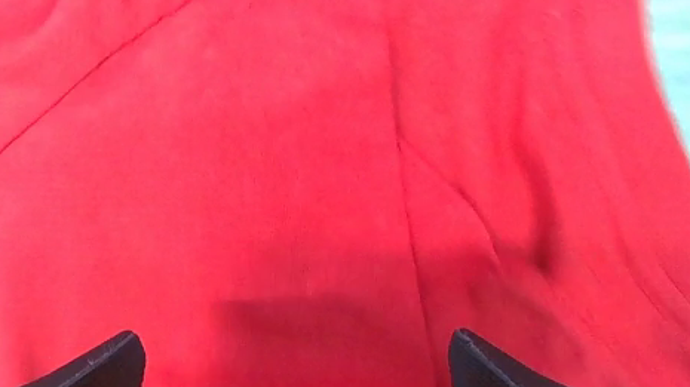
<question>Along the direction of approach, how far does the red cloth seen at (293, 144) lie ahead of the tips? Use inches. Roughly is fine.</question>
<answer>2 inches</answer>
